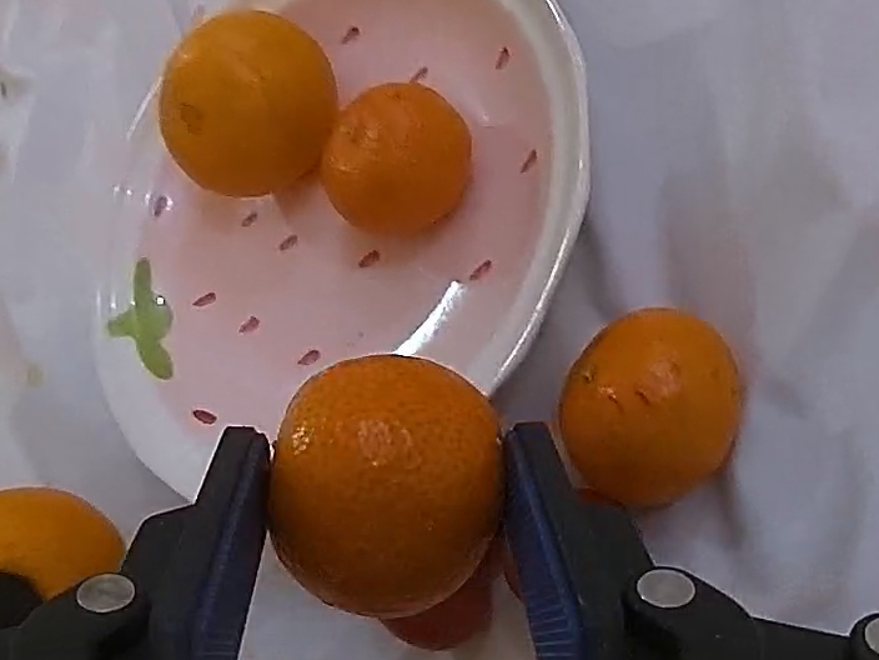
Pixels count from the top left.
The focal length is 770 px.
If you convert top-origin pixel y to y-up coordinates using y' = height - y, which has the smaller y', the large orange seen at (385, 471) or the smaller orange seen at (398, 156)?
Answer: the large orange
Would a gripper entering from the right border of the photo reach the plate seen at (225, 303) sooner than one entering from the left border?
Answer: no
